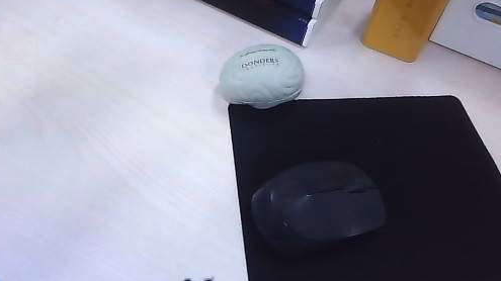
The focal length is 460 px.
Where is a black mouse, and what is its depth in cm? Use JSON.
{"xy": [316, 205], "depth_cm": 32.0}
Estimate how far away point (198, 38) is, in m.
0.47
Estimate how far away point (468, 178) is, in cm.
38.5
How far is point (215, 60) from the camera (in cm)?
45.0
